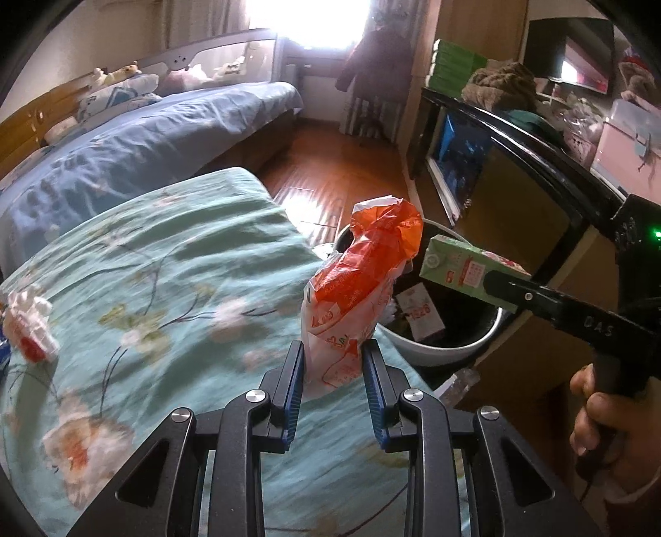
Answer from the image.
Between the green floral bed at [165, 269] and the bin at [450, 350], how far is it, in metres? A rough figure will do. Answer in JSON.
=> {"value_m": 0.26}
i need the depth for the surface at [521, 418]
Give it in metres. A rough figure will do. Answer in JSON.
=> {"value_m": 0.58}
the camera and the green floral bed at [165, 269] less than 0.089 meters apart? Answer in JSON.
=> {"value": false}
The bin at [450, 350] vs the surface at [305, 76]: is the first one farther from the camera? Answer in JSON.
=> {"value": false}
